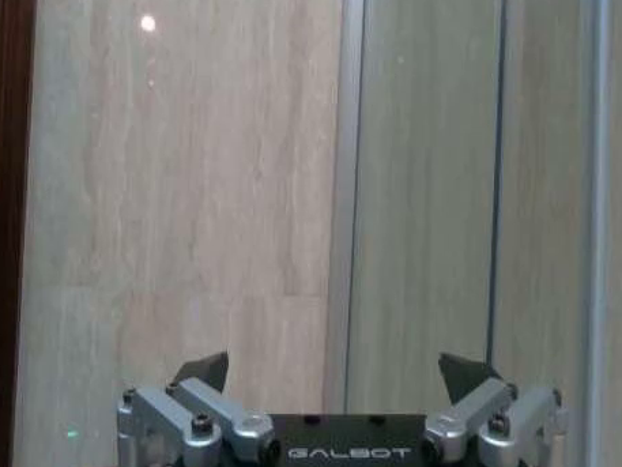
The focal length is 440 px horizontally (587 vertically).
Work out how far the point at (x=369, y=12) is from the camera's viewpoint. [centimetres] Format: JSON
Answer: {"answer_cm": 78.2}
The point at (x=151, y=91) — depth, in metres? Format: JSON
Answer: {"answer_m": 0.715}
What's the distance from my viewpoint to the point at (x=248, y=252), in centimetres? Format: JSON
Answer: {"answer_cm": 76.6}
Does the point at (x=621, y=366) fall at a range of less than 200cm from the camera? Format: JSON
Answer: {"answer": true}
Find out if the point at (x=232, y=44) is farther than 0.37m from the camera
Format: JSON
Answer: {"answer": true}
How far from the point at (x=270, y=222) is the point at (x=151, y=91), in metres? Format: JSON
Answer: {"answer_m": 0.250}
